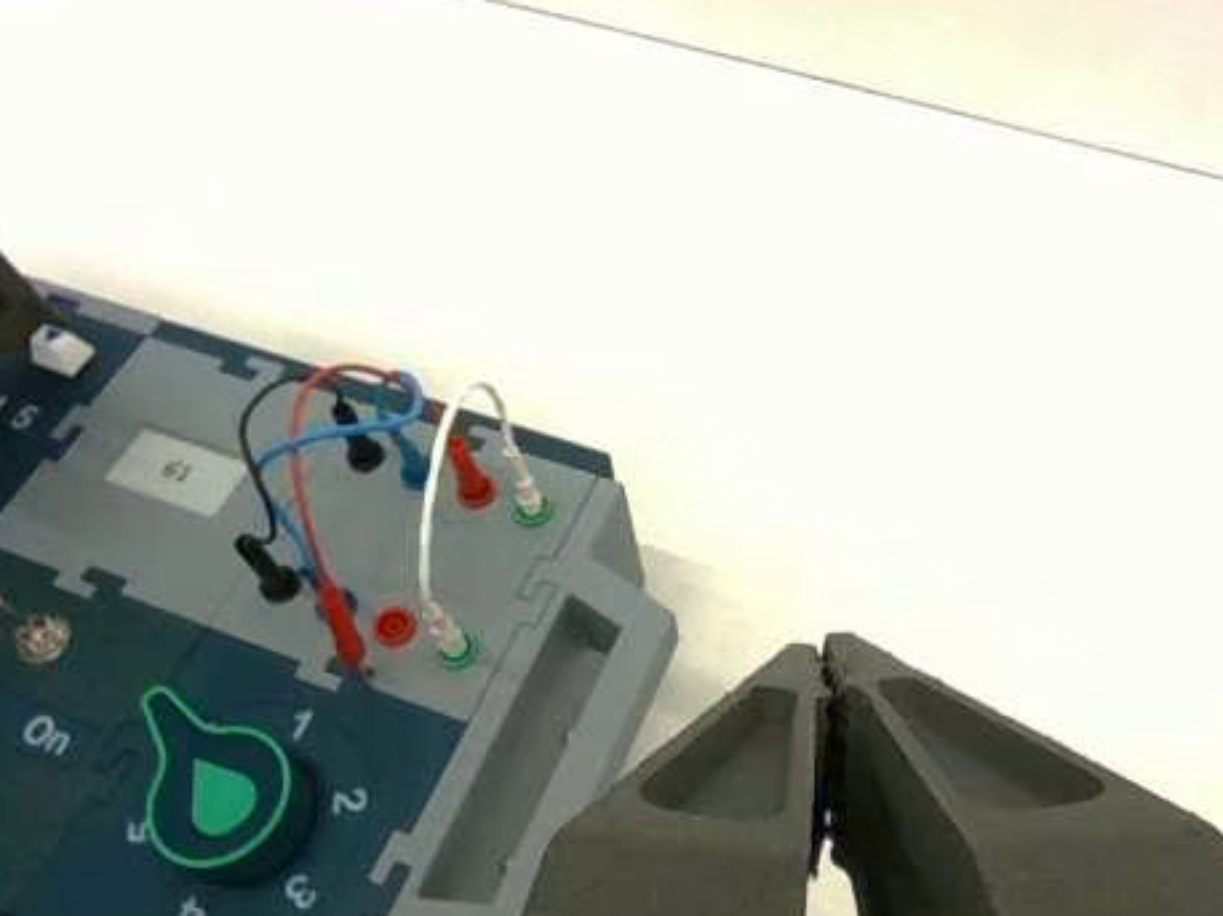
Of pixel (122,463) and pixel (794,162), pixel (122,463) is higher.
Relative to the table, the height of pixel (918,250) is 0.0 cm.
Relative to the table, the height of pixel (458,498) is 8.8 cm.
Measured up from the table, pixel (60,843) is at 8.9 cm.
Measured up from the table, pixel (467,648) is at 8.8 cm.
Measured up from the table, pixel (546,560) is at 8.8 cm.
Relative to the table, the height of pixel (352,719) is 8.8 cm.
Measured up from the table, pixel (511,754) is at 7.4 cm.
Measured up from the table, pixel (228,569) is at 8.7 cm.
